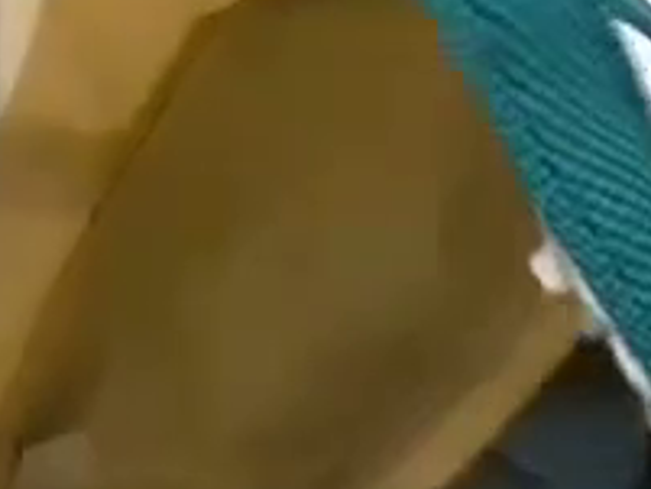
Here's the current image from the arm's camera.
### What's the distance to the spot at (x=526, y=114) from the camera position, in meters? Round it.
0.08 m

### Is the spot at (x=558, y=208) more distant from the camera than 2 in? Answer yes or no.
yes

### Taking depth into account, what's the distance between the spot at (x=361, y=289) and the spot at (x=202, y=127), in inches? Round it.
1 in

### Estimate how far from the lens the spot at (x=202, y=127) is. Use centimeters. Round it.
12 cm

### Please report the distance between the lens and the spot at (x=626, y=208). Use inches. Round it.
3 in

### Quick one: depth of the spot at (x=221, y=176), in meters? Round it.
0.12 m

